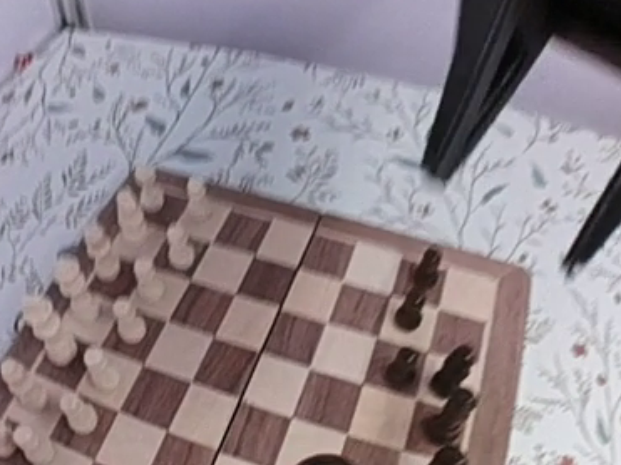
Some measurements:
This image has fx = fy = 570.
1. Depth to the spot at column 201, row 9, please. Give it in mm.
Around 573 mm.
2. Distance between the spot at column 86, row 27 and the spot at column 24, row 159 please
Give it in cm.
Around 26.9 cm.
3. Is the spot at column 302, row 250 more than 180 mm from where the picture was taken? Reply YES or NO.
YES.
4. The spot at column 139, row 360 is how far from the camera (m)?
Around 0.303 m.
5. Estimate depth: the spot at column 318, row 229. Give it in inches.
Around 14.4 in.
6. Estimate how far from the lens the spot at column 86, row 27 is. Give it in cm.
Around 63.2 cm.
